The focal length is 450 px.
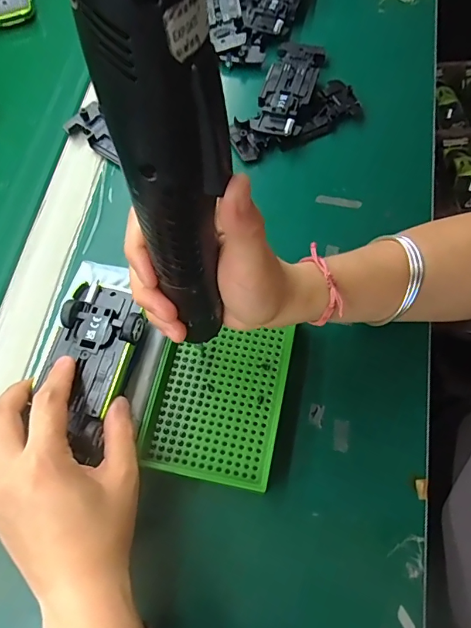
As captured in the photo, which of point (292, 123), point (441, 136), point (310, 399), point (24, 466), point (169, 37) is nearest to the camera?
point (169, 37)

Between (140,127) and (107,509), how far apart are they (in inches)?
7.49

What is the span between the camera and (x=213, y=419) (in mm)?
312

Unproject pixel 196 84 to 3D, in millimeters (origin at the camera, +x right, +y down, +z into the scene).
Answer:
(-12, -72, 148)

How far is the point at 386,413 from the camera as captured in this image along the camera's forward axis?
31.9 centimetres

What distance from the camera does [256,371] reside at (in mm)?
326

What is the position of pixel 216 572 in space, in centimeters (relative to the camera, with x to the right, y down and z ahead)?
(-1.2, 16.9, 27.9)

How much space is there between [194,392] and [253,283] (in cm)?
12.5

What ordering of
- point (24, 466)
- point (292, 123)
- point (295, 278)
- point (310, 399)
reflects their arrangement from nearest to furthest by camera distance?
1. point (24, 466)
2. point (295, 278)
3. point (310, 399)
4. point (292, 123)

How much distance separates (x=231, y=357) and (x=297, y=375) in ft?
0.165

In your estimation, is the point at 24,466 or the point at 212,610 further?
the point at 212,610

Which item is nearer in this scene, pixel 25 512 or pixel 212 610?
pixel 25 512

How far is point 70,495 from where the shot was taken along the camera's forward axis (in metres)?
0.228

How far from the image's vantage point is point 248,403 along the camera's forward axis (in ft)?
1.038

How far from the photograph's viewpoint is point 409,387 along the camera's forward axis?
0.321 metres

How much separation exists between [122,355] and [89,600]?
0.141 metres

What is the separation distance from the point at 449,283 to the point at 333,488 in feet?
0.541

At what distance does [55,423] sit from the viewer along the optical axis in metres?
0.243

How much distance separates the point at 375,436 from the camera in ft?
1.034

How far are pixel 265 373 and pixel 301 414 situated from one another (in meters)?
0.040

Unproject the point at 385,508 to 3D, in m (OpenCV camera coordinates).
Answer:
(0.102, 0.133, 0.293)

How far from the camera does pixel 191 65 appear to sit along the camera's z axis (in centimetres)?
14.4
